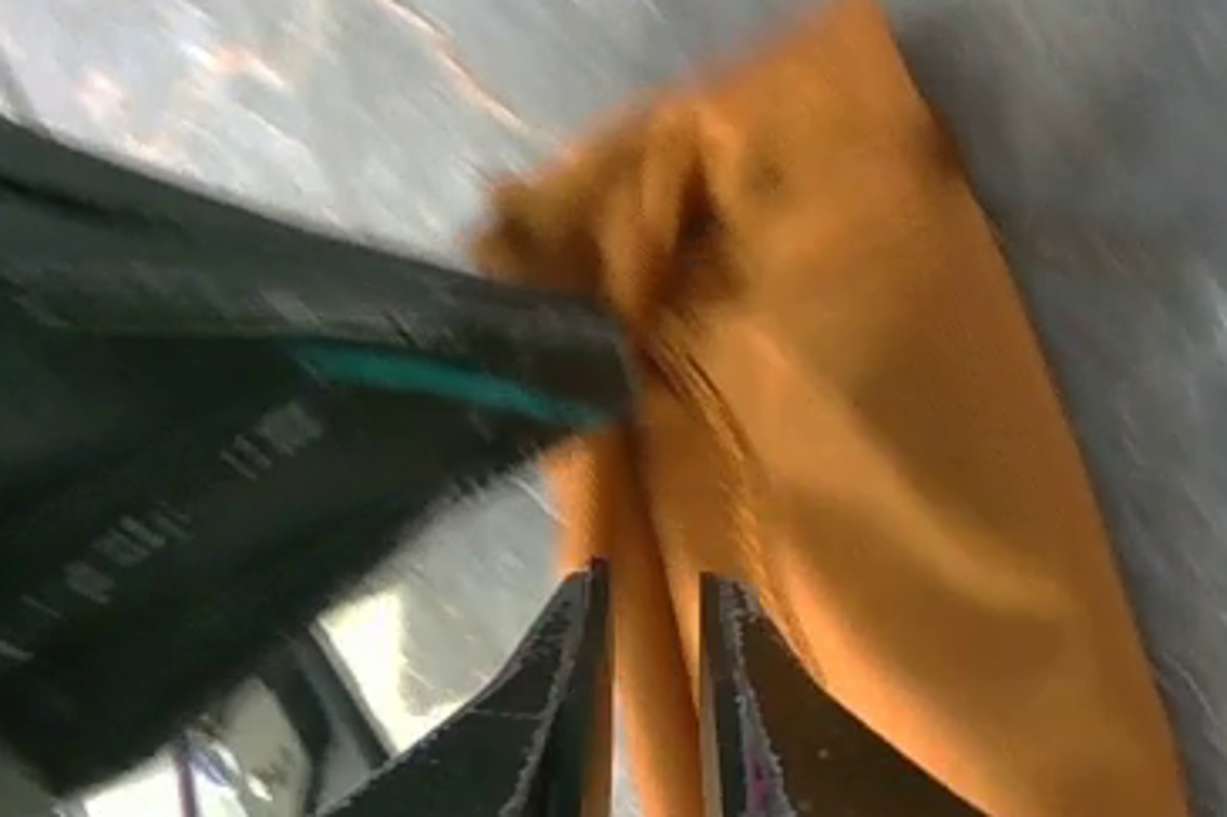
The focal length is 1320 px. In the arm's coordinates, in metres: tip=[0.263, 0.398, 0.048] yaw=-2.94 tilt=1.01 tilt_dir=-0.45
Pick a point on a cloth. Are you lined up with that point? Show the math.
Cloth: pixel (848, 438)
Spot straight below the gripper: (806, 552)
Gap right in the image ≈ 0.005 m
Gap up in the image ≈ 0.016 m
Image right, in the arm's axes = (cos(yaw), sin(yaw)) = (cos(-2.94), sin(-2.94)) = (-0.980, -0.200)
Image up, in the arm's axes = (-sin(yaw), cos(yaw)) = (0.200, -0.980)
Move = gap right · image right + gap up · image up = 0.005 · (-0.980, -0.200) + 0.016 · (0.200, -0.980) = (-0.002, -0.017) m
Target = tip + move = (0.263, 0.398) + (-0.002, -0.017) = (0.261, 0.381) m
Distance to move = √((-0.002)² + (-0.017)²) = 0.017 m
Lined up (within 0.02 m)? 0.017 < 0.02, so yes
